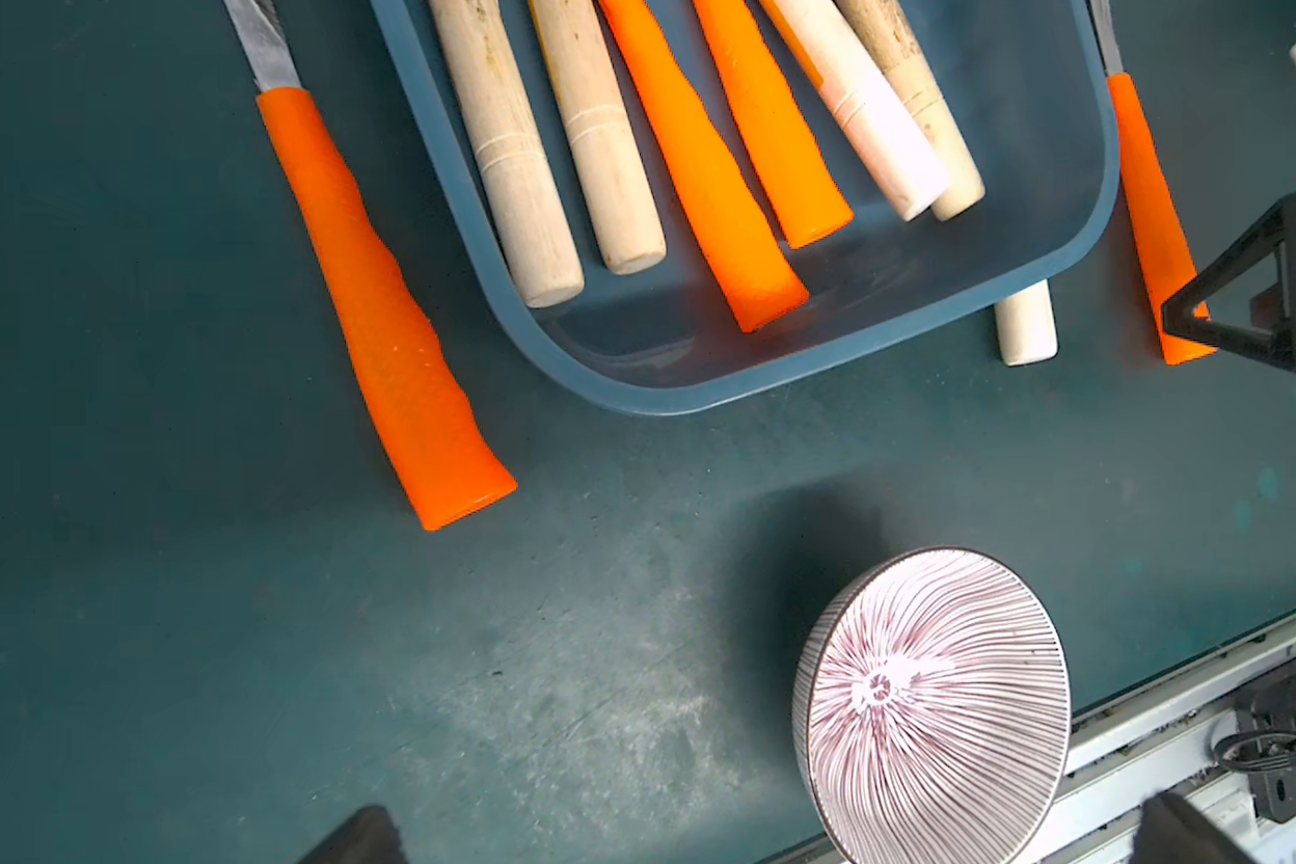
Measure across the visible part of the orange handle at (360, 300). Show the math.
True span ≈ 14.1 cm
Opposite edges: (261, 114), (473, 511)
Span in the image = √((473 − 261)² + (511 − 114)²) = 450 px
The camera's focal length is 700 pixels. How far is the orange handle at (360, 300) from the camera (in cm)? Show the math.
Distance = focal length × true span ÷ span in the image = 700 × 14.1 ÷ 450 = 21.9 cm
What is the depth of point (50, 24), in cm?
21.3
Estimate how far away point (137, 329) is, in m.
0.217
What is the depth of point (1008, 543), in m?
0.330
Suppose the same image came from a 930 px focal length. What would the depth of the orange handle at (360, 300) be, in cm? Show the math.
Distance = focal length × true span ÷ span in the image = 930 × 14.1 ÷ 450 = 29.1 cm
